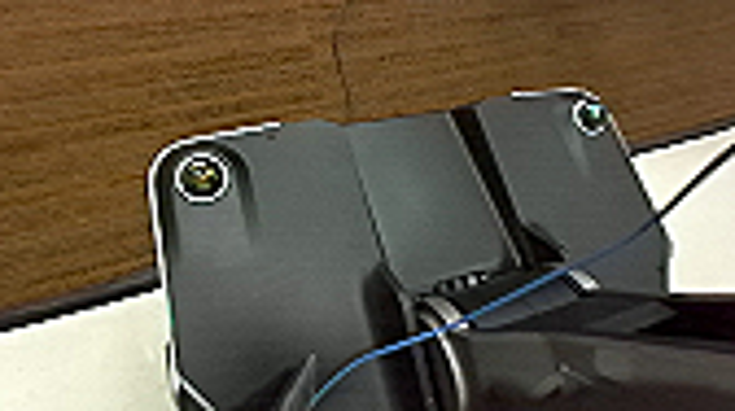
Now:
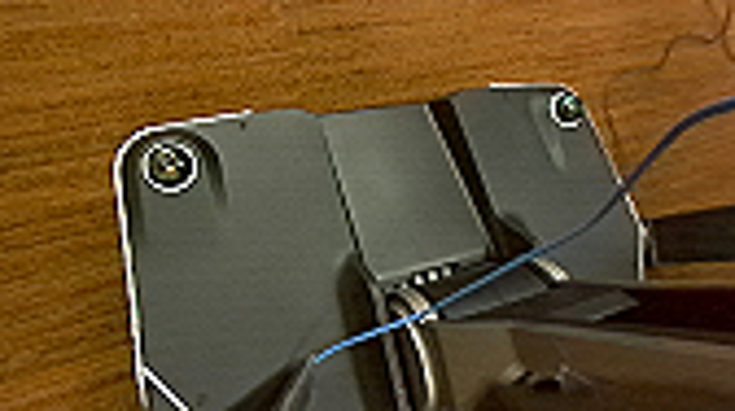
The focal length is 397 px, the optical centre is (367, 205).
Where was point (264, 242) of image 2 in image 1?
[293, 253]
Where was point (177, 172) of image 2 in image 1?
[208, 184]
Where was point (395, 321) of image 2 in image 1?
[426, 331]
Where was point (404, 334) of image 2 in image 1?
[435, 343]
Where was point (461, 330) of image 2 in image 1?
[496, 340]
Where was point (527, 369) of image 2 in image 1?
[566, 386]
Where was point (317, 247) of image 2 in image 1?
[345, 257]
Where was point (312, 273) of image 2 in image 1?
[341, 283]
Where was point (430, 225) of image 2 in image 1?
[456, 234]
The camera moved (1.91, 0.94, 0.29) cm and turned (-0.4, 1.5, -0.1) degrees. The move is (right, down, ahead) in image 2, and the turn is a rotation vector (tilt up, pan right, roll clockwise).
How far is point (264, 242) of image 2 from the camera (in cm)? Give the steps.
Same point in image 1: (293, 253)
Lens distortion: small
Without the rotation = (293, 253) rotated by (0.4, -1.5, 0.1) degrees = (282, 250)
Parallax in x = 282 - 264 = 18 px
Pixels from centre = 282 - 367 = -85 px
Depth = (focal length * move right - pixels from centre * move ahead) / parallax = (397 * 1.91 - (-85) * 0.29) / 18 = (758.27 - (-24.65)) / 18 = 782.92 / 18 = 43.5 cm
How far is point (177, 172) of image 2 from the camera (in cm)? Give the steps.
Same point in image 1: (208, 184)
Lens distortion: small
Without the rotation = (208, 184) rotated by (0.4, -1.5, 0.1) degrees = (196, 181)
Parallax in x = 196 - 177 = 19 px
Pixels from centre = 196 - 367 = -171 px
Depth = (focal length * move right - pixels from centre * move ahead) / parallax = (397 * 1.91 - (-171) * 0.29) / 19 = (758.27 - (-49.59)) / 19 = 807.86 / 19 = 42.5 cm
